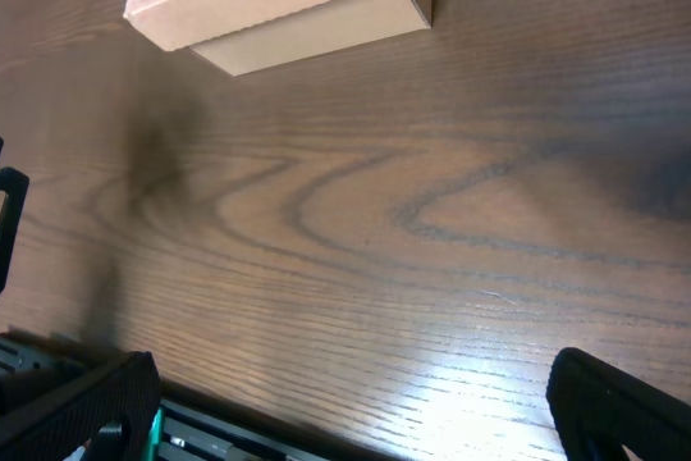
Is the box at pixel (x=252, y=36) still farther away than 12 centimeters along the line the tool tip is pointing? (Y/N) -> Y
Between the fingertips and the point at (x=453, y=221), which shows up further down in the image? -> The fingertips.
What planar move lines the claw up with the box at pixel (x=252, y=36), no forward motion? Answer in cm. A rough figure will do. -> 7 centimeters left and 7 centimeters up.
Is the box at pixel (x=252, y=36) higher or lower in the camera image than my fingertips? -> Higher.
